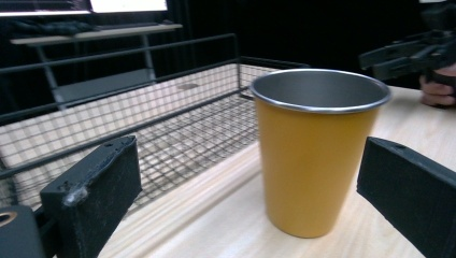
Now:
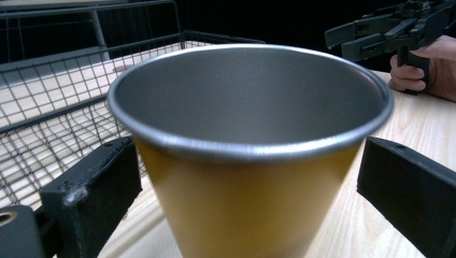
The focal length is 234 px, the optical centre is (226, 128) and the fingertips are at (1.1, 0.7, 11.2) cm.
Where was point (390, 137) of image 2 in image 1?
[416, 142]
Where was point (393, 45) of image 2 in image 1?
[417, 66]
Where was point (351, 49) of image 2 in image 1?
[380, 70]
